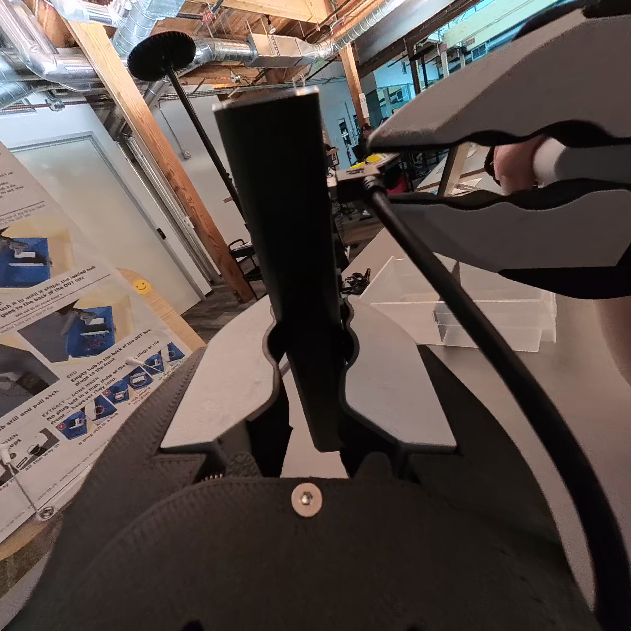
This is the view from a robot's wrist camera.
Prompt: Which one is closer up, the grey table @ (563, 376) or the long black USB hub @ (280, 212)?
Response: long black USB hub

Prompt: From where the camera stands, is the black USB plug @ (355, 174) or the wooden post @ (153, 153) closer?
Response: black USB plug

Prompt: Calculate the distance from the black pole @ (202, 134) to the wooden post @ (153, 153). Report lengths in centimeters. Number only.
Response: 123.0

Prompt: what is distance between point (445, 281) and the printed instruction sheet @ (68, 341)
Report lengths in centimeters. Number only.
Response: 47.7

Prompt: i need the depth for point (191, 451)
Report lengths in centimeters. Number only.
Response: 6.2

